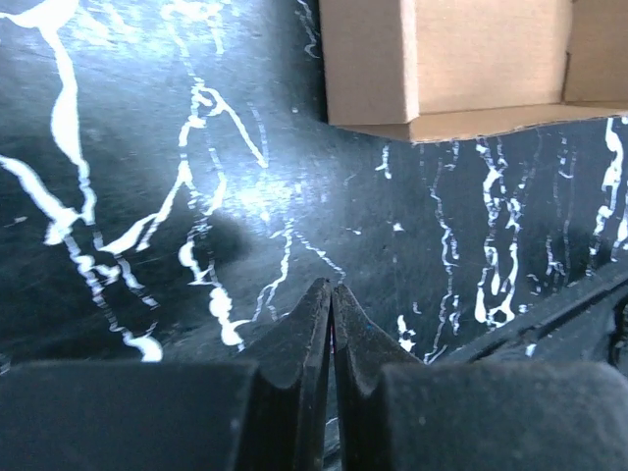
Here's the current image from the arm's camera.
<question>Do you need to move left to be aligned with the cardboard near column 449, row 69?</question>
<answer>no</answer>
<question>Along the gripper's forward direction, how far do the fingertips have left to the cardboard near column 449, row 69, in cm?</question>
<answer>12.1 cm</answer>
